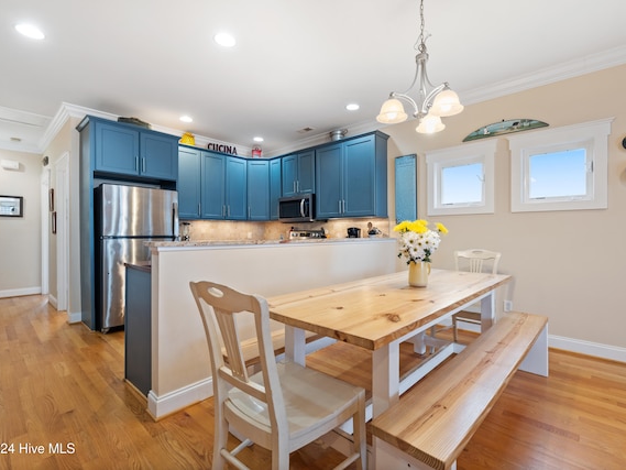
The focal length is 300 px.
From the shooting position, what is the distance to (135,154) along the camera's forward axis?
12.4 ft

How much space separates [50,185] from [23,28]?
10.5 ft

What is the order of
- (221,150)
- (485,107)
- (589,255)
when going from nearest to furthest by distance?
(589,255) < (485,107) < (221,150)

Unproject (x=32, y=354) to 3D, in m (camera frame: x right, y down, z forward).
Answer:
(-2.52, 1.08, 2.81)

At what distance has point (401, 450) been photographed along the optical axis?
98 cm

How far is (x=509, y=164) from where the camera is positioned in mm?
2987

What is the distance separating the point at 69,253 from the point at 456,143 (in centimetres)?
482

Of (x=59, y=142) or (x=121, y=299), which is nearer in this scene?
(x=121, y=299)

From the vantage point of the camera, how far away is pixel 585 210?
2570 mm

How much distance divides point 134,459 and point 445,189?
359 centimetres

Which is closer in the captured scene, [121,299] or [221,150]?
[121,299]

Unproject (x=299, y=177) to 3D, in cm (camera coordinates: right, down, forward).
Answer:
(-20, -90, 472)

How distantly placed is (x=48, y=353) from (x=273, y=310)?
9.14ft

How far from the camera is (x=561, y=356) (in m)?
2.59

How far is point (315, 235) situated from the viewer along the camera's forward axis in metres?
4.86

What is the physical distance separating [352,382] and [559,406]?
1335mm

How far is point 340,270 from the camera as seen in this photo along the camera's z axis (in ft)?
9.78

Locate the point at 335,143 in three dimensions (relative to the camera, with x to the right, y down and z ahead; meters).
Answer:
(0.32, -1.29, 4.20)

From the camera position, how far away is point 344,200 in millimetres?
4112

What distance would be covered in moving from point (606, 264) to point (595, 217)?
16.6 inches

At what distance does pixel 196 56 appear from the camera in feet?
8.68

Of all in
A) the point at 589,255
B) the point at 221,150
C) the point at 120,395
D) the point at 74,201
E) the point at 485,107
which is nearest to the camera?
the point at 120,395
